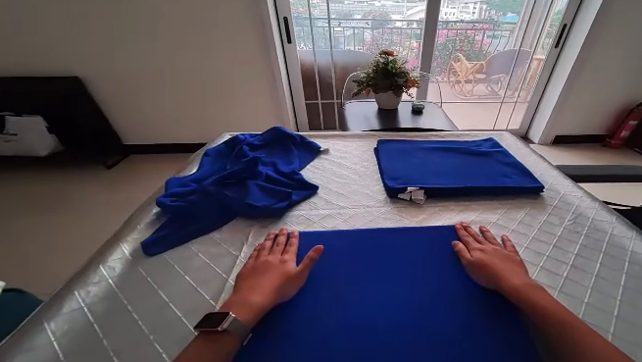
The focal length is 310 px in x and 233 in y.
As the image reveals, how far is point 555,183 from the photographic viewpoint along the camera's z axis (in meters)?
0.621

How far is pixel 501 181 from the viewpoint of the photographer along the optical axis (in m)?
0.614

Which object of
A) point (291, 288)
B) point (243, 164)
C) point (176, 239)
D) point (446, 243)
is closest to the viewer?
point (291, 288)

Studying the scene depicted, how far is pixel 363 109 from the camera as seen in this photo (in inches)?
47.32

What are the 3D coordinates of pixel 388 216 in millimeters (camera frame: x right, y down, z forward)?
(128, 89, 579)

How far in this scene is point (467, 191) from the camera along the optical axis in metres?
0.613

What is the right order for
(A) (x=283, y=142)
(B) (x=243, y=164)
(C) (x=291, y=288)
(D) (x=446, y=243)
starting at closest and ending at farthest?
(C) (x=291, y=288)
(D) (x=446, y=243)
(B) (x=243, y=164)
(A) (x=283, y=142)

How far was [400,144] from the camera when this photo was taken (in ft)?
2.649

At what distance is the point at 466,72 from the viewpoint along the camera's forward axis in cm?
317.6

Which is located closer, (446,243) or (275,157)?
(446,243)

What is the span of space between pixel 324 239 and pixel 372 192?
18.0 centimetres

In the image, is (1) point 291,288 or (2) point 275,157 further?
(2) point 275,157

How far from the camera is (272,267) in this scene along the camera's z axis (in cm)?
46.8

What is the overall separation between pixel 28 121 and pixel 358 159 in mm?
2297

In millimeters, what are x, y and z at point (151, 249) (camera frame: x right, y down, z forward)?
(-256, 138, 562)

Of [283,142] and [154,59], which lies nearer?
[283,142]

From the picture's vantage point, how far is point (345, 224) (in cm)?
57.2

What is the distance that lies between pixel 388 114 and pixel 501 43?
4187mm

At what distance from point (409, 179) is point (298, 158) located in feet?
0.970

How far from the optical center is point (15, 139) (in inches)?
88.90

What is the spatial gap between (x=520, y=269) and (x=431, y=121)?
2.839 ft

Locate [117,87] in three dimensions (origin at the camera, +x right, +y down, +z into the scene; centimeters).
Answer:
(-108.7, -68.6, 192.4)

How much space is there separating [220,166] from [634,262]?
2.705 ft
